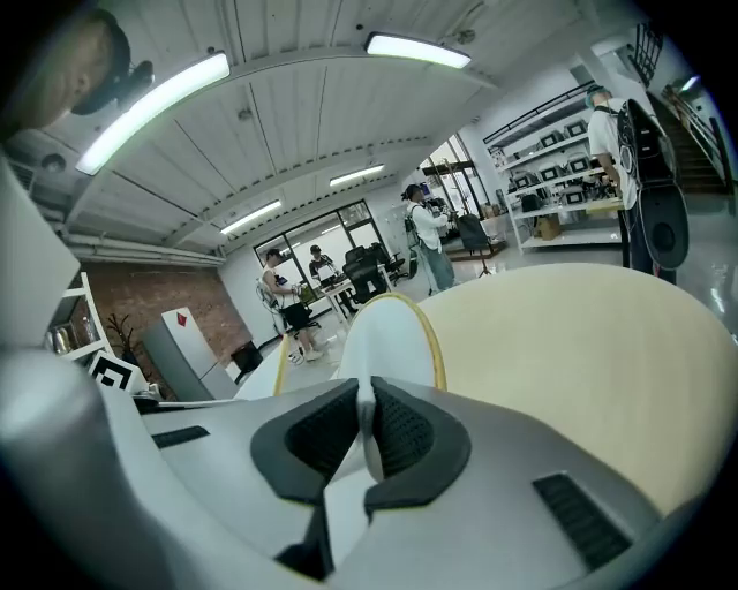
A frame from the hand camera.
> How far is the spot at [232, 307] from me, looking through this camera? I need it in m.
The estimated depth of the spot at [232, 307] from the camera is 3.94 meters.
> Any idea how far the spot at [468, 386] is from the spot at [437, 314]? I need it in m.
From the spot at [468, 386] to the spot at [437, 314] it is 0.34 meters.
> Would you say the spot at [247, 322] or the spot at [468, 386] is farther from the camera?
When the spot at [247, 322] and the spot at [468, 386] are compared by camera distance, the farther is the spot at [247, 322].
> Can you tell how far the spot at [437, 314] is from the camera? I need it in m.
The spot at [437, 314] is at a depth of 0.60 meters.
